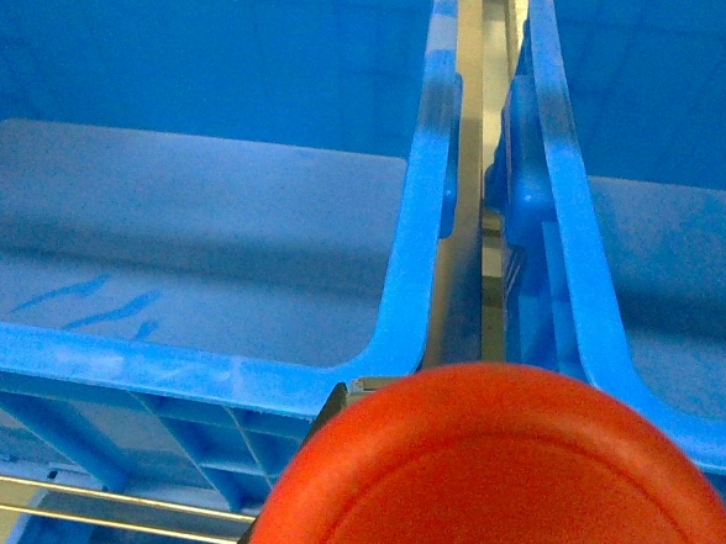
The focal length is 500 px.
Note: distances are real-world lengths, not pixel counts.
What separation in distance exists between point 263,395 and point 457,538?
88 millimetres

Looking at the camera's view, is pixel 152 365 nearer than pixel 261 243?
Yes

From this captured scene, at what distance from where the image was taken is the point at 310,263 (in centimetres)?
38.0

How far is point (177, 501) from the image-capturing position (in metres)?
0.257

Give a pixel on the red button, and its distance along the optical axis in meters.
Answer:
[500, 475], 0.057 meters

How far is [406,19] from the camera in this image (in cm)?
35.2

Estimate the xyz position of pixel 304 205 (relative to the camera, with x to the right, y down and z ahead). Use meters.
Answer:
(-0.048, -0.055, 0.417)

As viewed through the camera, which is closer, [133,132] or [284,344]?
[284,344]

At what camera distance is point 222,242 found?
0.396 metres

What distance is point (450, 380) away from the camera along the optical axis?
6.5 cm

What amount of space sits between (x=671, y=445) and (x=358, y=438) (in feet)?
0.134

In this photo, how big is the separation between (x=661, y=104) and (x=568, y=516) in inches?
16.03

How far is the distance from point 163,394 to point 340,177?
1.060ft

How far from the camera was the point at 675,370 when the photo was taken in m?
0.323

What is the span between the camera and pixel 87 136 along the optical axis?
1.551ft

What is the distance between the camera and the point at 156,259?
38.7cm

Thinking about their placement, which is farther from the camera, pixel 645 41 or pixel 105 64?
pixel 105 64

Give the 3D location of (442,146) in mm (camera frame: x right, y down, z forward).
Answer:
(33, -52, 207)
